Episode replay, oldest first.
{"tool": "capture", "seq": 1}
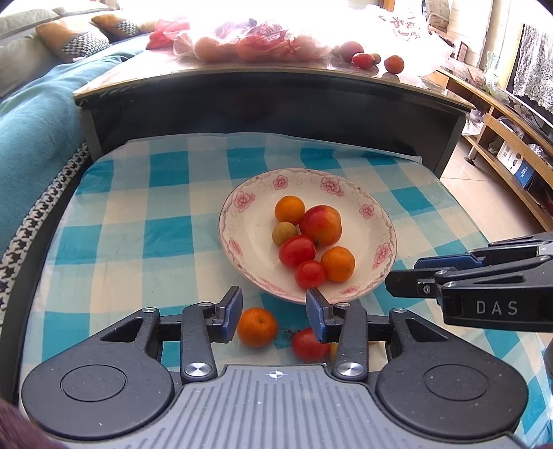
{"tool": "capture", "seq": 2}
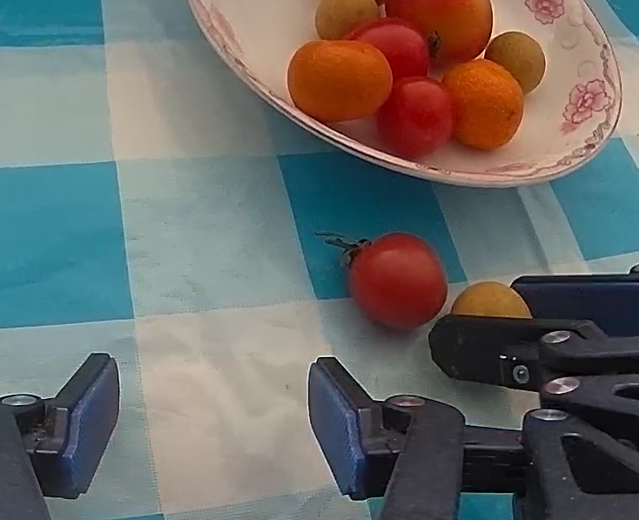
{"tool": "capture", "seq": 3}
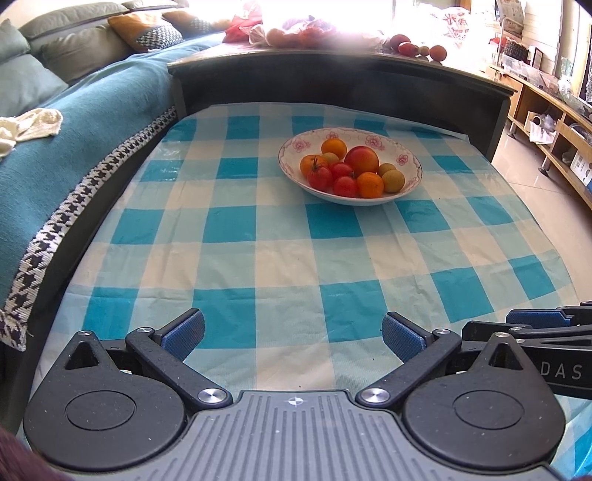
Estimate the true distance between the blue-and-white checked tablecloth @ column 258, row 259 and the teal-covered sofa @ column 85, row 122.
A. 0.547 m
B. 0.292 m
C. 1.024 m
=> B
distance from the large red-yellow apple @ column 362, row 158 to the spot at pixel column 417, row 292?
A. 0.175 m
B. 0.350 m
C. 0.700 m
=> A
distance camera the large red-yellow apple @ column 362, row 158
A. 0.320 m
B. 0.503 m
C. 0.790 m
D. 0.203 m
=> A
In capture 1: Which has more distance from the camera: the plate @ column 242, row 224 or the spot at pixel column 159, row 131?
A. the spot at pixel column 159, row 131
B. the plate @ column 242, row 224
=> A
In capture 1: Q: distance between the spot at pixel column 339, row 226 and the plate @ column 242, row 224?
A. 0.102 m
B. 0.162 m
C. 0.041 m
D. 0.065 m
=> A
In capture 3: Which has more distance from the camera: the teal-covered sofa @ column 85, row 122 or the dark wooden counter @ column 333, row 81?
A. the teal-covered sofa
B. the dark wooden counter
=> B
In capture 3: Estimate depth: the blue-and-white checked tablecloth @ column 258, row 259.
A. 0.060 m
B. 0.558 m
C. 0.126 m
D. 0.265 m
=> D
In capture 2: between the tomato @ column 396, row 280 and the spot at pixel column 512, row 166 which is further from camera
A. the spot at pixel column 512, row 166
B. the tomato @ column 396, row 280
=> A
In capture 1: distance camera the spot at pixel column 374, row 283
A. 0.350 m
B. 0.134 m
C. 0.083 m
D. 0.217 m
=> D
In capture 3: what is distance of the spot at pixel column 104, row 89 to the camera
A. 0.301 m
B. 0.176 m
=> A
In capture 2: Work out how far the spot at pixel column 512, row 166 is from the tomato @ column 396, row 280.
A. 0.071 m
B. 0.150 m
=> A
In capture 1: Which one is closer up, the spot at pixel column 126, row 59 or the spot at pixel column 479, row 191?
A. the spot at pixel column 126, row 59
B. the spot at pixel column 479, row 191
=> A
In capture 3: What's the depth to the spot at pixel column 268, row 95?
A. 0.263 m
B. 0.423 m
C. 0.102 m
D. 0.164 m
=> B
